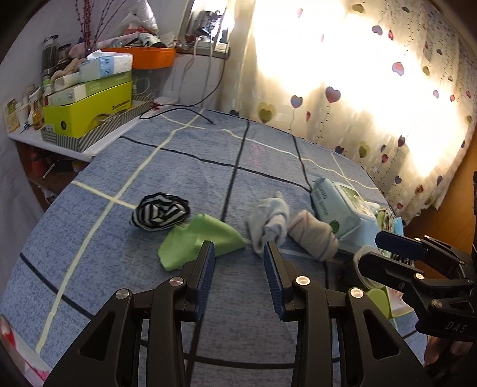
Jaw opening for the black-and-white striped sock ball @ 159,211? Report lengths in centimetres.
Just about 4.8 centimetres.
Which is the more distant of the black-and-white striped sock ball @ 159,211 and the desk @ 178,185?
The desk.
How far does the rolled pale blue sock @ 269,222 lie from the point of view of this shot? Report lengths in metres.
The depth is 0.215 metres.
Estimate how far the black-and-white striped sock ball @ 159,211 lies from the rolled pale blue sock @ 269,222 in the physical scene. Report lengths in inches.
Roughly 5.3 inches in a straight line.
